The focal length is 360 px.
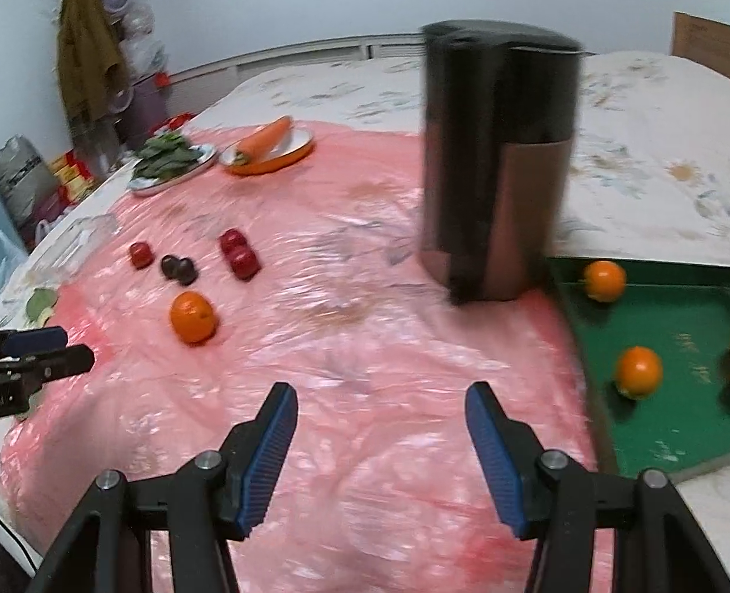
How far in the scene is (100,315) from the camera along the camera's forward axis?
331 millimetres

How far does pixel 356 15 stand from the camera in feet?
4.919

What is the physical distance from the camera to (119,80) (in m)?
1.308

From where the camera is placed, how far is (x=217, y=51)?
166.6 cm

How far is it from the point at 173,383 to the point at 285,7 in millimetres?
2073

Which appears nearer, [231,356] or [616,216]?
[231,356]

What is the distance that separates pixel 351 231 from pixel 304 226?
0.185 ft

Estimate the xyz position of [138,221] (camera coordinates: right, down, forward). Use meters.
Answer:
(-0.350, -0.114, 0.470)

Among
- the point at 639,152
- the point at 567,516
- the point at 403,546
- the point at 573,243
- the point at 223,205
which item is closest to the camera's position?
the point at 567,516

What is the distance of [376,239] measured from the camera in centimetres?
38.7

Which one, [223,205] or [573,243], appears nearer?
[573,243]

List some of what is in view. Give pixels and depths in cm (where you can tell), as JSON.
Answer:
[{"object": "orange", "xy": [193, 316], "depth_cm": 28.9}, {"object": "single red fruit", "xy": [140, 255], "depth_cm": 38.4}, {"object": "green tray", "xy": [686, 418]}, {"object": "tall dark canister", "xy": [497, 159]}]

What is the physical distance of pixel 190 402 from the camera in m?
0.241

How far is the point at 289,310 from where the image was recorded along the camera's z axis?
312 mm

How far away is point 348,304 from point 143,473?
0.217m

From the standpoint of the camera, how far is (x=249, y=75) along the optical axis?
1784 millimetres

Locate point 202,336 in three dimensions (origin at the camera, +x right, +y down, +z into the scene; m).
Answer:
(-0.143, 0.035, 0.295)

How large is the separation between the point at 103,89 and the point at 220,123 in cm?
120.8
